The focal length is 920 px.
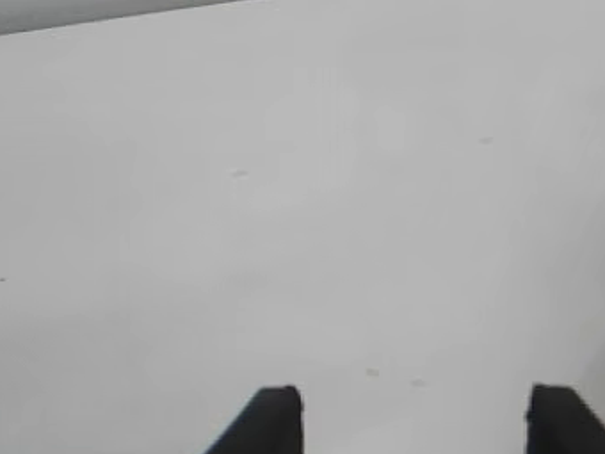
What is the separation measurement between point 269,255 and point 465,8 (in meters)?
0.160

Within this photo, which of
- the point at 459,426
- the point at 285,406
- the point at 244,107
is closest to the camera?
the point at 285,406

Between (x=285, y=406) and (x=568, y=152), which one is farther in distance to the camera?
(x=568, y=152)

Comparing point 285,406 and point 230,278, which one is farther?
point 230,278

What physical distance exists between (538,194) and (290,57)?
128 millimetres

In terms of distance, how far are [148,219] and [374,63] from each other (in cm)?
12.4

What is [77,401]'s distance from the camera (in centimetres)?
32.8

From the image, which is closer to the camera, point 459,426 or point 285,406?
point 285,406

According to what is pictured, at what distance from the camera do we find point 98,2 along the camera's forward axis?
42.5cm

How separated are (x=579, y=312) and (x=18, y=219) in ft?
0.714

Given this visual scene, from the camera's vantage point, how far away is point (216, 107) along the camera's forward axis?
403mm

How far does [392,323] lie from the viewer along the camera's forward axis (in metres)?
0.345

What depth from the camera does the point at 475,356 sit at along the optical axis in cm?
33.6

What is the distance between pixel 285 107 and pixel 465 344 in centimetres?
13.3

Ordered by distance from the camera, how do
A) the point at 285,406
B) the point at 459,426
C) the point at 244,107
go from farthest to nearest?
the point at 244,107 > the point at 459,426 > the point at 285,406

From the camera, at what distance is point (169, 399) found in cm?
32.9

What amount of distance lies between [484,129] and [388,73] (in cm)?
5.1

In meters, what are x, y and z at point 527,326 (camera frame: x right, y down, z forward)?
(0.085, 0.038, 0.343)

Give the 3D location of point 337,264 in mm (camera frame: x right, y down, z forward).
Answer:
(14, 15, 359)

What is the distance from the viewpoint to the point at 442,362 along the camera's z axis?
1.102ft

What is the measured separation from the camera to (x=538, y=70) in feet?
1.345

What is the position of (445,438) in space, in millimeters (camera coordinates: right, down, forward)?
(50, 75, 319)

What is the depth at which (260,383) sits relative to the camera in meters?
0.332
